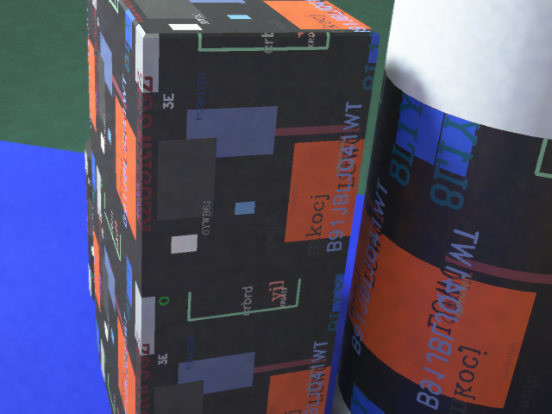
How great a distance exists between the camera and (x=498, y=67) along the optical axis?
18.6cm

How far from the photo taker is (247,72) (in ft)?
0.632

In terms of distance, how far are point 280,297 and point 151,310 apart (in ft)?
0.128

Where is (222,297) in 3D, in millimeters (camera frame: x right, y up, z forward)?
(-16, -26, 223)

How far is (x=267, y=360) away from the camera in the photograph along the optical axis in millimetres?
240

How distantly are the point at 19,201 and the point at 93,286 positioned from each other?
0.126m

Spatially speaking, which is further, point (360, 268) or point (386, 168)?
point (360, 268)

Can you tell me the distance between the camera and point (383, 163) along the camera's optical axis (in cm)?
22.6

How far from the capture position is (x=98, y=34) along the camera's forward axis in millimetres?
252

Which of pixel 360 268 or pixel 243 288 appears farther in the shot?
pixel 360 268

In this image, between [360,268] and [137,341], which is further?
[360,268]

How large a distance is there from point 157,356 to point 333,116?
0.087 m

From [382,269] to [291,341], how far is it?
0.119ft

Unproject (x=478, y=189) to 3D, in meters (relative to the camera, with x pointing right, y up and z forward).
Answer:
(0.053, 0.005, 0.200)

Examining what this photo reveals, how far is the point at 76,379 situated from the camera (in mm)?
326

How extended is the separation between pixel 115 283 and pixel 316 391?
0.078 metres

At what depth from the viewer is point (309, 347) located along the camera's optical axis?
24.3 cm

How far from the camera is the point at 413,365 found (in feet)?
0.760

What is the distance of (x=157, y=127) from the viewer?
191mm

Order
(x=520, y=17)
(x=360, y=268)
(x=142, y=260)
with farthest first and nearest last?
(x=360, y=268), (x=142, y=260), (x=520, y=17)

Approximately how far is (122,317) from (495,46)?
146 mm

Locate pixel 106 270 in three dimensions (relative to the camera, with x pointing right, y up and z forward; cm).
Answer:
(-6.3, -2.4, 28.5)

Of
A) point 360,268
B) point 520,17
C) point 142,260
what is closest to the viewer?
point 520,17
